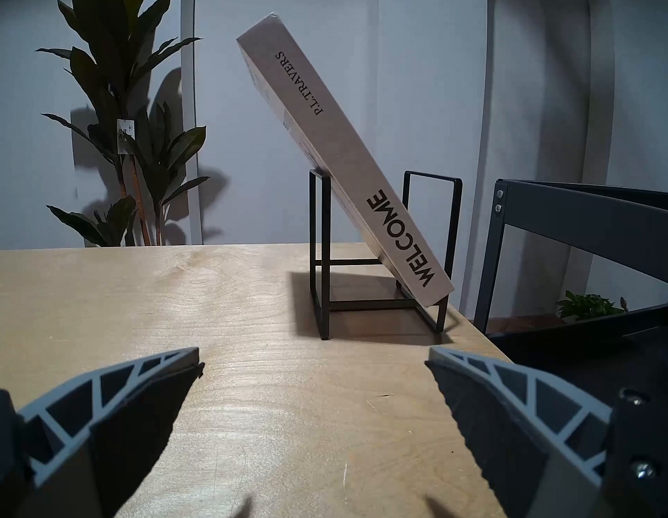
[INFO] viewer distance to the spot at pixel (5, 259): 0.47 meters
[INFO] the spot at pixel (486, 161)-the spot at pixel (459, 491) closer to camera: the spot at pixel (459, 491)
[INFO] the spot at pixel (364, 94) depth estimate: 1.55 meters
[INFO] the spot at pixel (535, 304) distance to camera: 2.02 meters
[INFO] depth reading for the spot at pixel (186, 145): 1.27 meters
